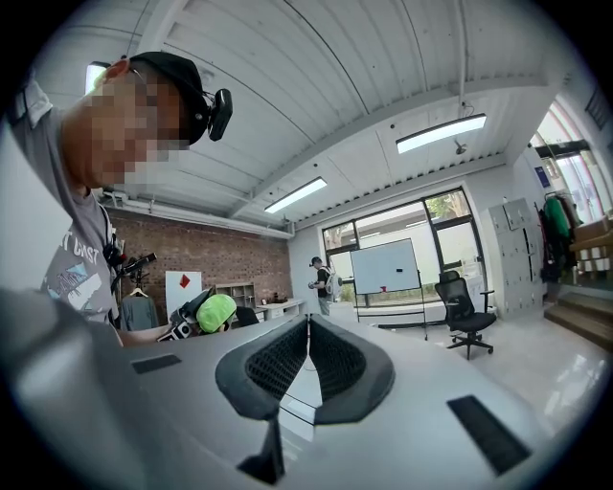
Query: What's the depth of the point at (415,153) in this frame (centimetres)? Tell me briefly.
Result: The estimated depth of the point at (415,153) from the camera is 171.4 cm.
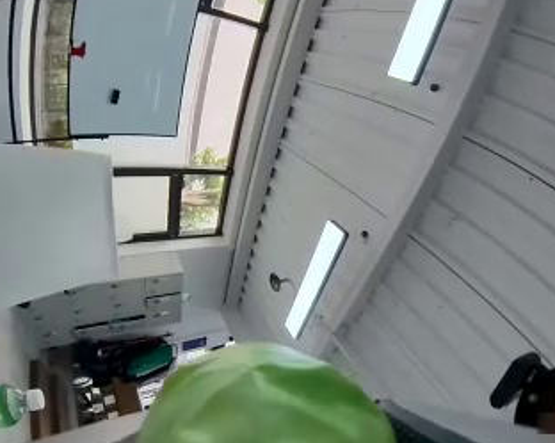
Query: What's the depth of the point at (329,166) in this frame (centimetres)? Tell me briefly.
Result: The estimated depth of the point at (329,166) from the camera is 240.9 cm.
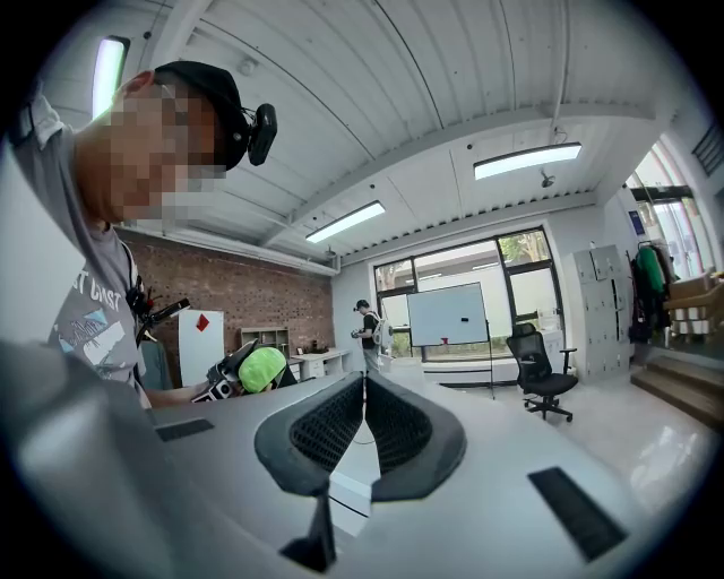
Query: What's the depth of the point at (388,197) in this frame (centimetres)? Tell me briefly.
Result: The estimated depth of the point at (388,197) from the camera is 208.9 cm.
